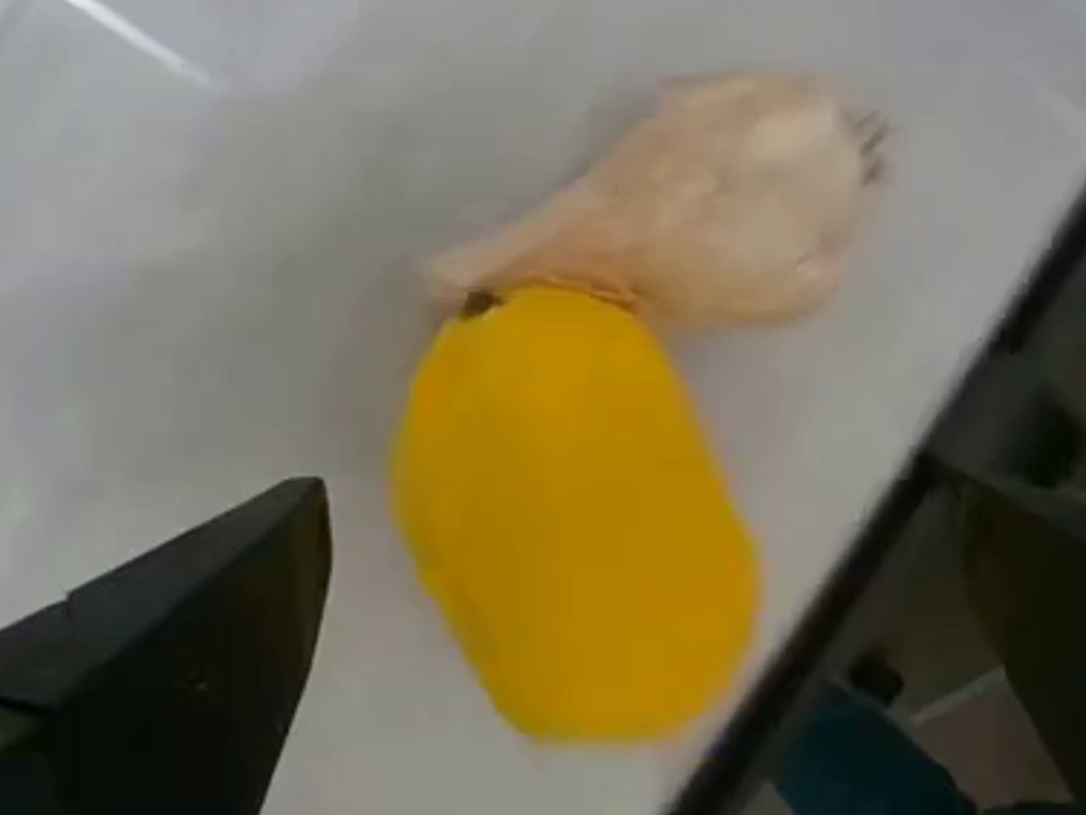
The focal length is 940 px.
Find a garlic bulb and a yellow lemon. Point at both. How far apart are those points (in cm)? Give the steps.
Garlic bulb: pixel (700, 232), depth ≈ 13.8 cm
Yellow lemon: pixel (573, 527), depth ≈ 13.4 cm
Difference in the image plane ≈ 4.7 cm
Depth difference = 13.8 − 13.4 = 0.4 cm
Straight-line distance = √(difference in the image plane² + depth difference²) = √(4.7² + 0.4²) = 4.7 cm
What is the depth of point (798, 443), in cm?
19.3
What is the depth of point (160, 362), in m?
0.155
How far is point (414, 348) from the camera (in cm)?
16.7
